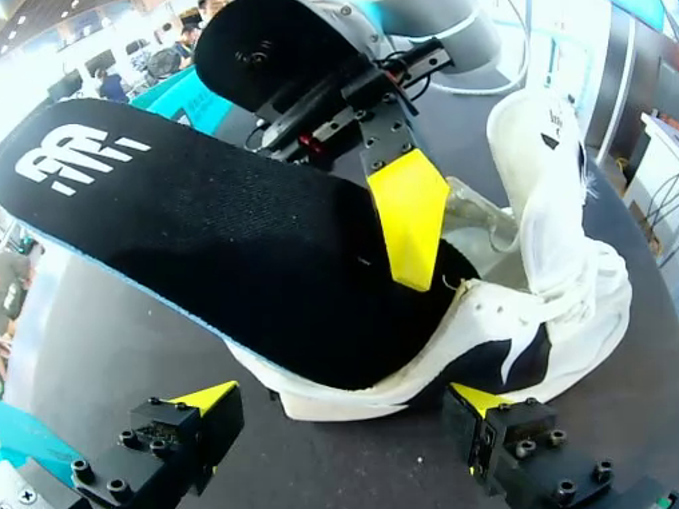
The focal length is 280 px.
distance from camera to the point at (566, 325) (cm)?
Depth: 10.7 centimetres.

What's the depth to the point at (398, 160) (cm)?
Roughly 9.2 centimetres from the viewpoint.

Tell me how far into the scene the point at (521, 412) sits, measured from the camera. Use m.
The camera is 0.058 metres from the point at (521, 412).

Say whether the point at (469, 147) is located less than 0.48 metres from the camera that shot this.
yes

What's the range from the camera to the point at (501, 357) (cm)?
Roughly 10.7 centimetres.

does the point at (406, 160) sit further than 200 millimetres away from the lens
no

